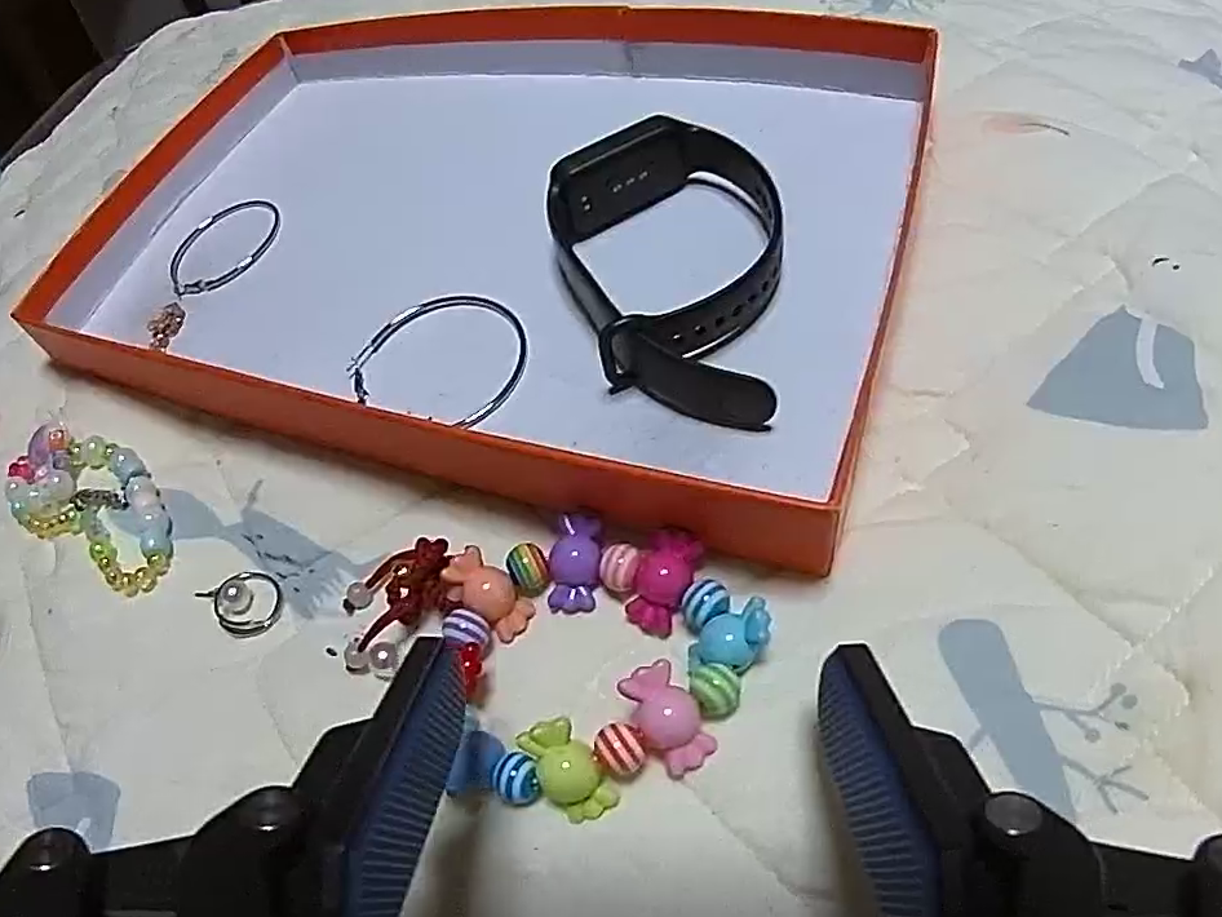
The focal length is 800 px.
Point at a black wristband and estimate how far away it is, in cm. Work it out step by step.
Position in the image: (649, 162)
Endpoints: (558, 266), (779, 275)
Apparent size = √((779 - 558)² + (275 - 266)²) = 221 px
True size ≈ 5.6 cm
Depth = focal length × true size / apparent size = 800 × 5.6 / 221 = 20.3 cm
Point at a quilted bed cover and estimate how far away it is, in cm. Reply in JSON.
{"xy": [1209, 530], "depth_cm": 13.8}
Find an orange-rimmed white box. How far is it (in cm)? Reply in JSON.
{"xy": [406, 145], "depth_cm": 28.2}
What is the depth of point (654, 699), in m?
0.135
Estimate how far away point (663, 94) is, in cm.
27.0
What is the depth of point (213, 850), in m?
0.065
